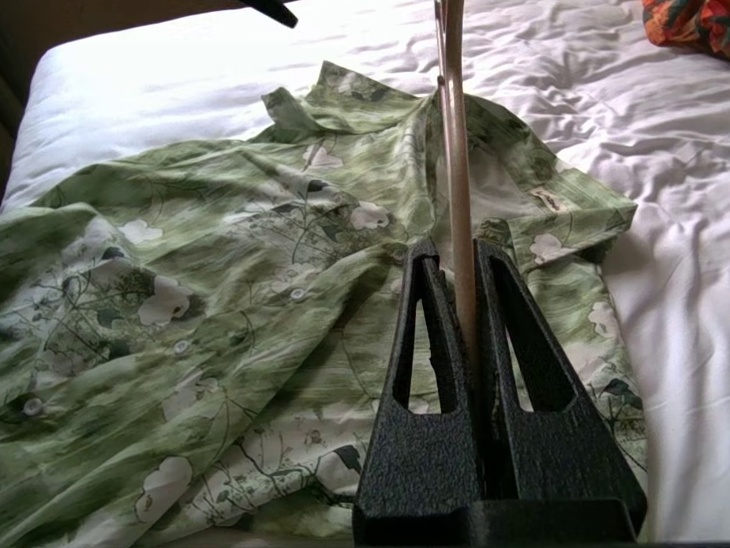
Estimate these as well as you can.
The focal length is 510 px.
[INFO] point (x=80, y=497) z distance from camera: 0.33 metres
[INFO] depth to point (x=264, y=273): 0.48 metres
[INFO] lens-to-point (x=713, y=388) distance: 0.36 metres
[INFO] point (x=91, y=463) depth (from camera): 0.36 metres
